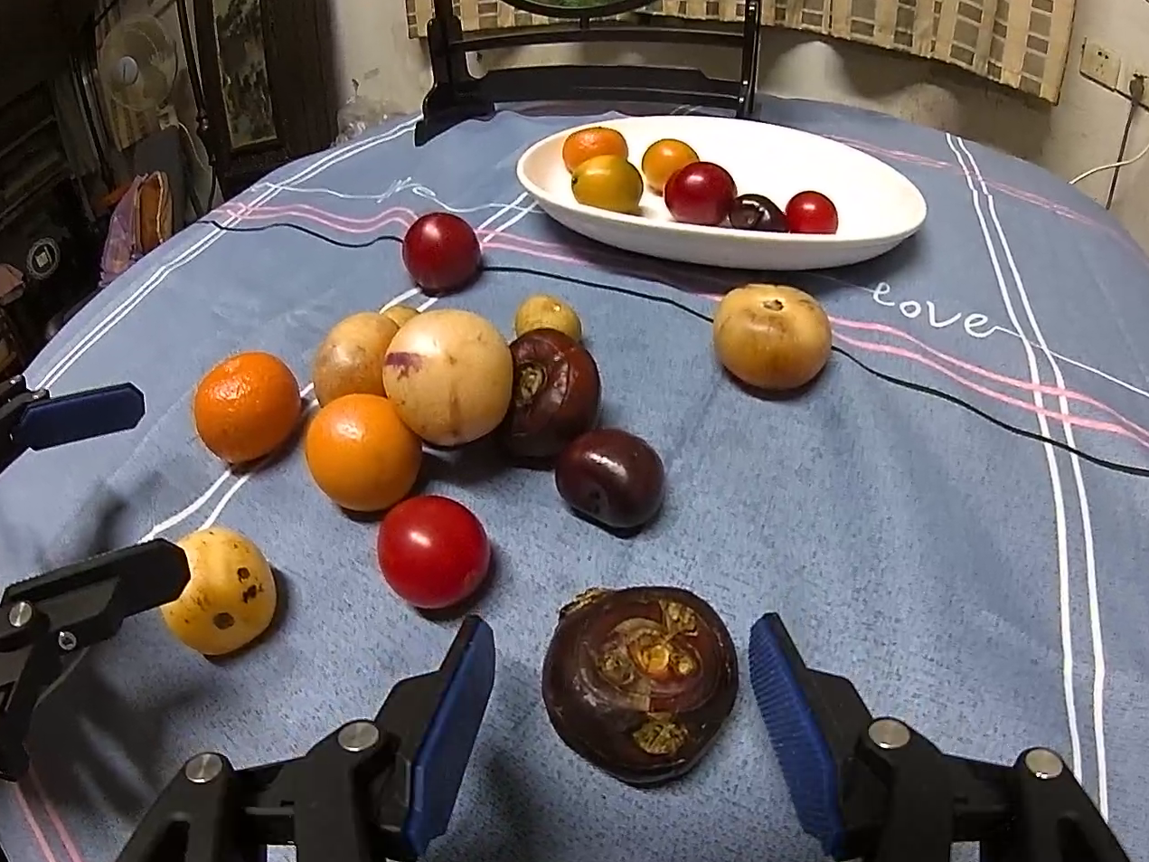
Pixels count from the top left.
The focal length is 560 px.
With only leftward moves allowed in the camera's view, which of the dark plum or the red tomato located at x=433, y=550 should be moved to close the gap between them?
The dark plum
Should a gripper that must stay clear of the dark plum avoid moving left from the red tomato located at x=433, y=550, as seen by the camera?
No
